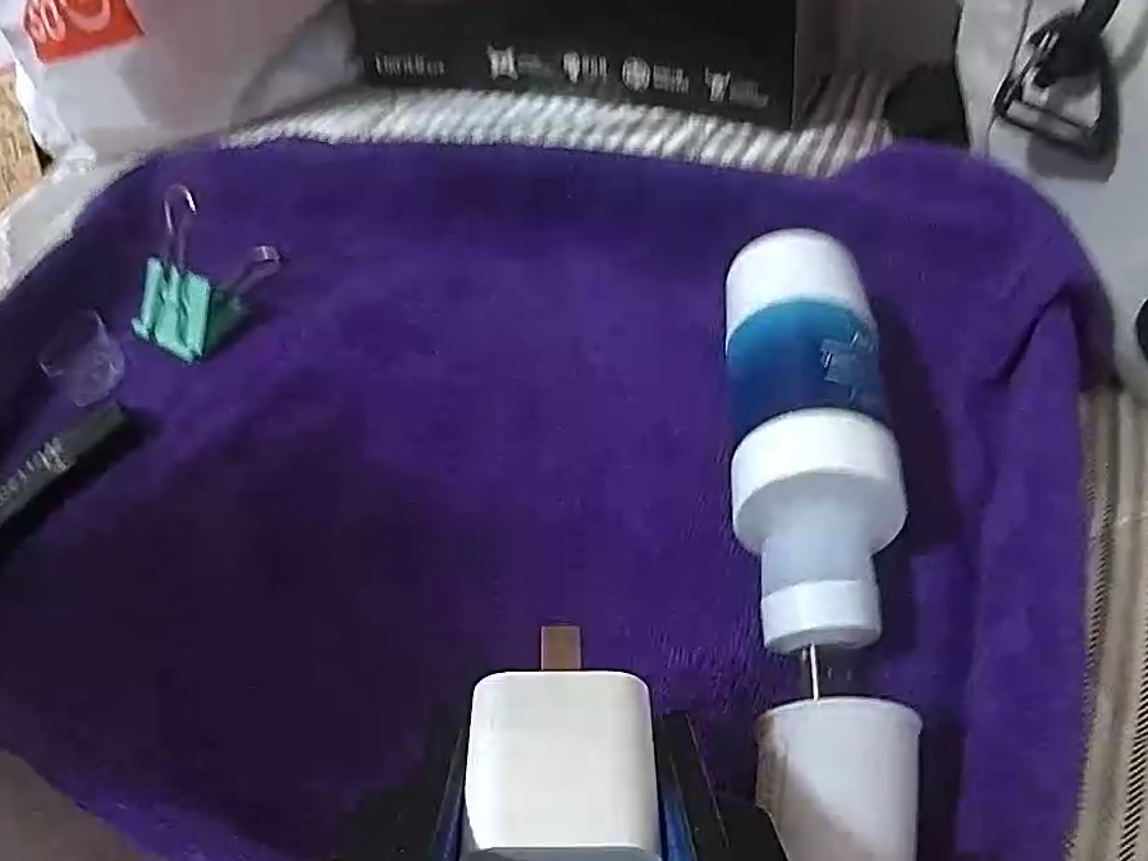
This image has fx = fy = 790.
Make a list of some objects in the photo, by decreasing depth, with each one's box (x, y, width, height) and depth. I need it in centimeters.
- teal binder clip: [200, 244, 82, 112]; 23.3 cm
- teal binder clip: [132, 184, 80, 178]; 23.1 cm
- clear plastic cup: [38, 310, 86, 97]; 23.1 cm
- white plastic cap: [726, 230, 148, 110]; 17.1 cm
- white plastic cap: [731, 409, 175, 243]; 14.3 cm

